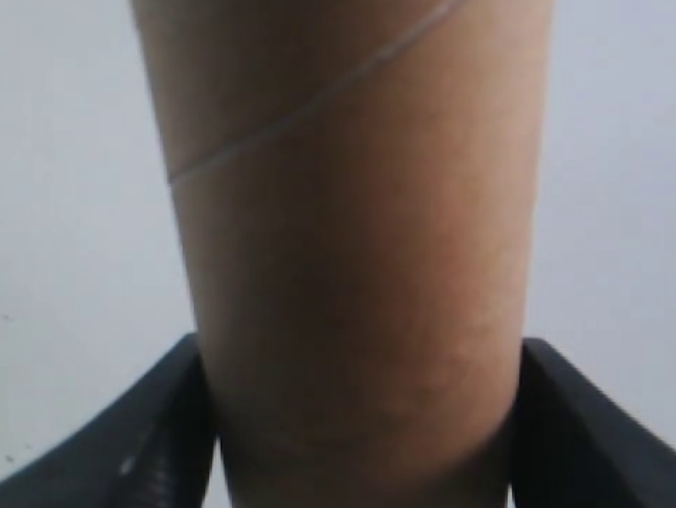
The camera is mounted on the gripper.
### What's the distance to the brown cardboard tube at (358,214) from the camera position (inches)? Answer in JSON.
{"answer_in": 3}

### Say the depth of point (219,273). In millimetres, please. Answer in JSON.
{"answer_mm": 85}

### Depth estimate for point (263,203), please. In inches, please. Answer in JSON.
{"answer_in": 3}

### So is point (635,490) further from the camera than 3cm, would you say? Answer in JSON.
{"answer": true}

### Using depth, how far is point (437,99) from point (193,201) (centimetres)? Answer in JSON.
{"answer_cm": 3}

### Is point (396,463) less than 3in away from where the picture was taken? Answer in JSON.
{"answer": false}

